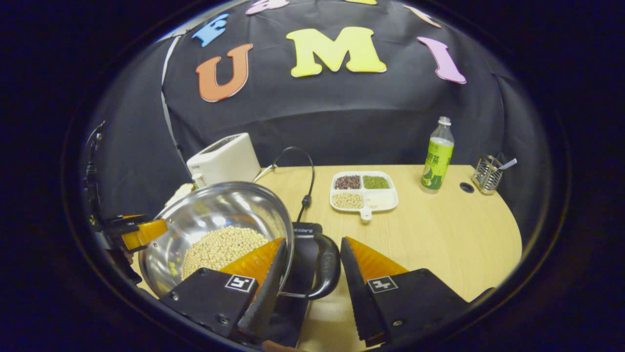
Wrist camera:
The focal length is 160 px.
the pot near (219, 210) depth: 23.5 cm
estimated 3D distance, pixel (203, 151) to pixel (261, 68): 41.9 cm
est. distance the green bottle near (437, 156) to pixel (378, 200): 18.1 cm
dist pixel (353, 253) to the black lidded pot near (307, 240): no black lidded pot in view
